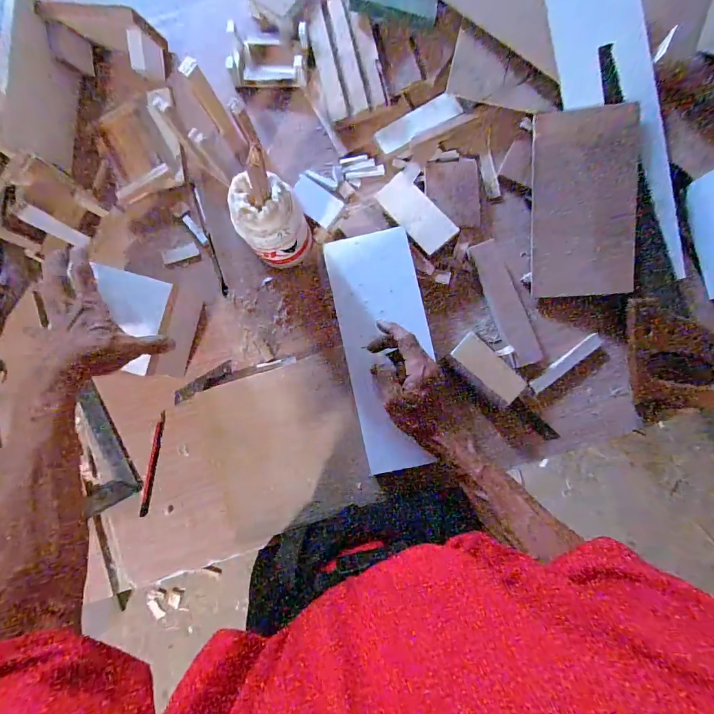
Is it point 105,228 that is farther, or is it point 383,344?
point 105,228

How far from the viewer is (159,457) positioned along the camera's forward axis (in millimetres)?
530

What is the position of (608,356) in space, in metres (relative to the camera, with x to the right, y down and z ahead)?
(0.328, 0.000, 0.512)

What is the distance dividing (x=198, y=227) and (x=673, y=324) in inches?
25.45

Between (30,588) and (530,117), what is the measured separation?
705mm

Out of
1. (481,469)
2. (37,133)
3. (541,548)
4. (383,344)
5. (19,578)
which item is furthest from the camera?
(37,133)

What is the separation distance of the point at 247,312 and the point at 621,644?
499mm

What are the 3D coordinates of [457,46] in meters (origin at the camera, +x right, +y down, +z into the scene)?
(0.137, -0.424, 0.536)

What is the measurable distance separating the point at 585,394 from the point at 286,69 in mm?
615

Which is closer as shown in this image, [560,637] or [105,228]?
[560,637]

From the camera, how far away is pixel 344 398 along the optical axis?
51.3 centimetres

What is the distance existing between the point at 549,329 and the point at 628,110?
28.4cm

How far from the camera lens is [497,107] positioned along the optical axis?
1.742 feet

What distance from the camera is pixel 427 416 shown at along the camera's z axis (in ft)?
1.386

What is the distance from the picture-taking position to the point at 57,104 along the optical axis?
53.4cm

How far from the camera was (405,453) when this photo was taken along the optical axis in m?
0.480

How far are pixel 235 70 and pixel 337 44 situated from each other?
145 millimetres

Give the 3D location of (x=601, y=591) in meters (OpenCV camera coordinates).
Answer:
(0.168, 0.161, 0.269)

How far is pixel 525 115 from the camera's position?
52.5 centimetres

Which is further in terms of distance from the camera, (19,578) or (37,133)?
(37,133)

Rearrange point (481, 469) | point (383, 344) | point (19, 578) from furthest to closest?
point (383, 344)
point (481, 469)
point (19, 578)

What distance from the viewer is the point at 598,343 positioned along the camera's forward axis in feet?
1.687

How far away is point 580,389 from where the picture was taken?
53.3 cm
